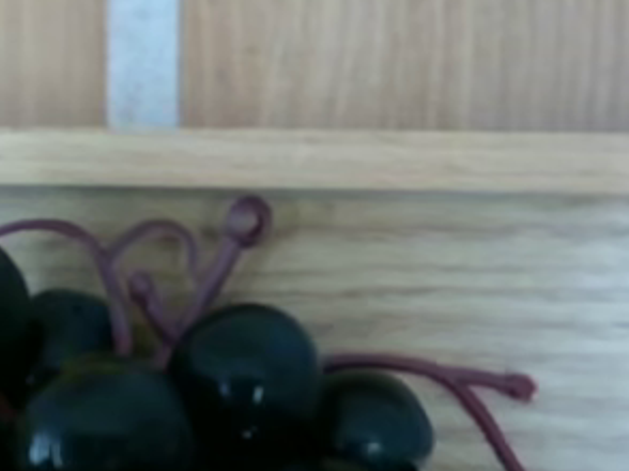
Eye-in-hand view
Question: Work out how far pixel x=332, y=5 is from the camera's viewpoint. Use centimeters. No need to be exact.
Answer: 14 centimeters

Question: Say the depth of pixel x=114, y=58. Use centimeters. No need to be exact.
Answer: 14 centimeters

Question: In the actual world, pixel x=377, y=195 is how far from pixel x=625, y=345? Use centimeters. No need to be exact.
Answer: 4 centimeters

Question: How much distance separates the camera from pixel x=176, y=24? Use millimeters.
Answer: 138 millimeters

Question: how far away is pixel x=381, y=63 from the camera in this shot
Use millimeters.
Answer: 137 millimeters

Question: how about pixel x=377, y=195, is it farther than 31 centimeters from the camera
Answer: no

